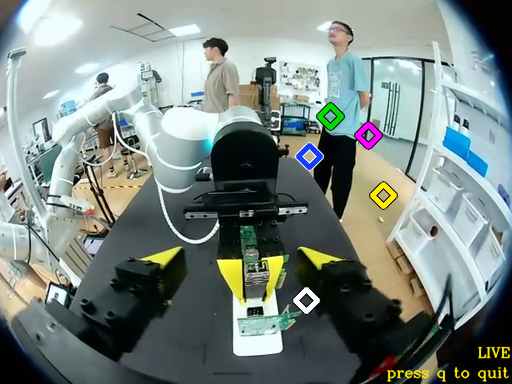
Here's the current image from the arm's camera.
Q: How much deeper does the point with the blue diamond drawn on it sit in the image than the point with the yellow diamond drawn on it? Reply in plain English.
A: 94 centimeters farther.
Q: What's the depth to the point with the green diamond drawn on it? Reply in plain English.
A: Its depth is about 102 centimeters.
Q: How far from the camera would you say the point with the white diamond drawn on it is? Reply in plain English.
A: It's 28 centimeters away.
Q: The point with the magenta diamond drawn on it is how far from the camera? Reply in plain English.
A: It's roughly 357 centimeters from the lens.
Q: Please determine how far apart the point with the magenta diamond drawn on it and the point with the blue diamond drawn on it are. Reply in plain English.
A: Just about 221 centimeters.
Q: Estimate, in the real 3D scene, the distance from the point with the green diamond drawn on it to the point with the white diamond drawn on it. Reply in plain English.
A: Close to 110 centimeters.
